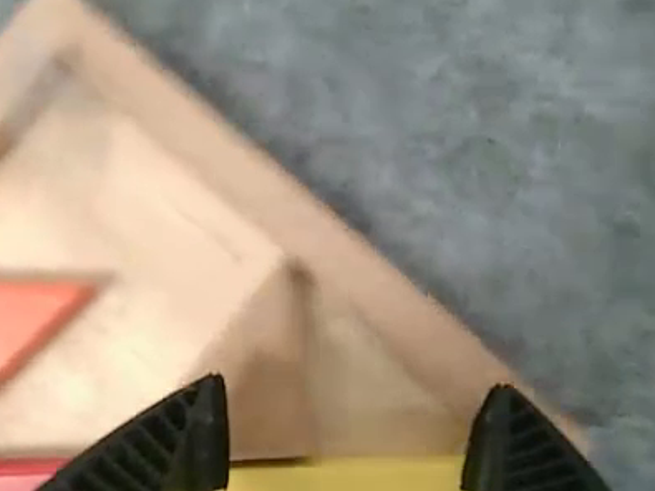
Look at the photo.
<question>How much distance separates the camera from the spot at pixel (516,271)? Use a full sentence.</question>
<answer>Relative to the camera, the spot at pixel (516,271) sits at a depth of 15.2 centimetres.</answer>
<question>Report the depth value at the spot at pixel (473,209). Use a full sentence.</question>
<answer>The estimated depth of the spot at pixel (473,209) from the camera is 15.3 centimetres.</answer>
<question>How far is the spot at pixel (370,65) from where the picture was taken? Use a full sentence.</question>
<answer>The distance from the camera to the spot at pixel (370,65) is 15.5 centimetres.</answer>
